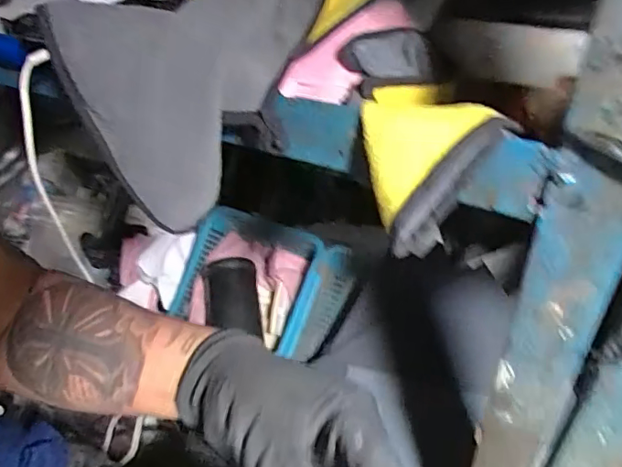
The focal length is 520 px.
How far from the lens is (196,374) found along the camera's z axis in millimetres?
304

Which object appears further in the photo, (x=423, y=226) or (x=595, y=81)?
(x=423, y=226)

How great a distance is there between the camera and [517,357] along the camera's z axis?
0.353m

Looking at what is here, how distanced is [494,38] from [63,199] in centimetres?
89.7

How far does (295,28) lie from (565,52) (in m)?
0.202

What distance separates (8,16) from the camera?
49.3cm

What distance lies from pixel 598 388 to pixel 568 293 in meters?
0.077

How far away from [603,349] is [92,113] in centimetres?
35.6

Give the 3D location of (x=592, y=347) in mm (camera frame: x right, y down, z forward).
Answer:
(171, 69, 314)

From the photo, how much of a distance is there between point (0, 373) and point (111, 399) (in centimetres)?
9.4

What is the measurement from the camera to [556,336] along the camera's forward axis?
325 mm

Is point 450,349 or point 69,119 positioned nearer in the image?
point 450,349

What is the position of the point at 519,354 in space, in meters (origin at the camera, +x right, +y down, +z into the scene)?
(0.141, 0.082, 0.350)

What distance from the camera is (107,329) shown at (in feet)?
1.159

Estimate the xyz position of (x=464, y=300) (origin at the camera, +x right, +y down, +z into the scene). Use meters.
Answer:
(0.206, 0.090, 0.696)

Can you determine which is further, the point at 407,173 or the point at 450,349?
the point at 450,349

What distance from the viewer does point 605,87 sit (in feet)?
0.735

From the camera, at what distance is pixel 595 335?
1.016ft

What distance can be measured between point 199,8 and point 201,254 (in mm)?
580

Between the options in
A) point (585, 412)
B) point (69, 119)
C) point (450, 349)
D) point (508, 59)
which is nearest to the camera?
point (585, 412)

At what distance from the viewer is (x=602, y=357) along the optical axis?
1.008 feet

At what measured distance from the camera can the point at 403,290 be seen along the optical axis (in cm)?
73.9

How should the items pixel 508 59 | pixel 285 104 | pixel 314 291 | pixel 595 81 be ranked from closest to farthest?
pixel 595 81 < pixel 285 104 < pixel 508 59 < pixel 314 291
